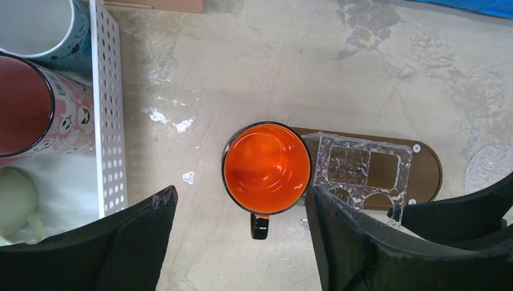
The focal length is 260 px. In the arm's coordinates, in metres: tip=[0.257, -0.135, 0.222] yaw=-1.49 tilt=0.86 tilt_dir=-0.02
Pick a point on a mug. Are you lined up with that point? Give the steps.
Mug: at (266, 171)
Spot straight below the gripper: (236, 171)
Offset right in the image ≈ 0.038 m
Offset up in the image ≈ -0.001 m
Image right, in the arm's axes = (cos(yaw), sin(yaw)) = (cos(-1.49), sin(-1.49)) = (0.081, -0.997)
Image up, in the arm's axes = (-sin(yaw), cos(yaw)) = (0.997, 0.081)
Move = offset right · image right + offset up · image up = 0.038 · (0.081, -0.997) + (-0.001) · (0.997, 0.081) = (0.002, -0.038) m
Target = tip + move = (0.257, -0.135) + (0.002, -0.038) = (0.259, -0.173) m
Distance to move = √(0.002² + (-0.038)²) = 0.038 m
Lined up (within 0.02 m)? 0.038 ≥ 0.02, so no
